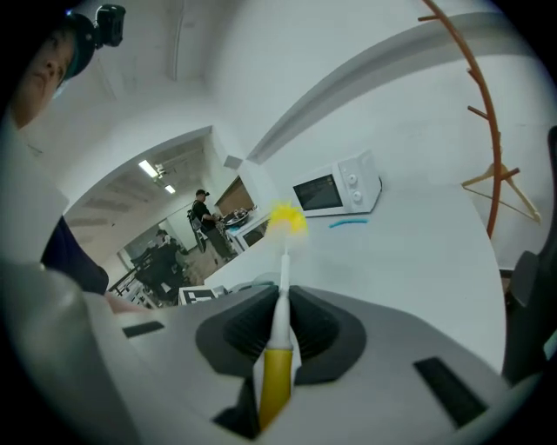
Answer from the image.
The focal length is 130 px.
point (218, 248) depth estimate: 2.4 m
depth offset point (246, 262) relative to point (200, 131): -0.7 m
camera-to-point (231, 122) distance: 1.3 m
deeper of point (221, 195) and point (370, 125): Point (221, 195)
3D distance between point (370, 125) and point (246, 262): 1.0 m
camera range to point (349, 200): 0.5 m
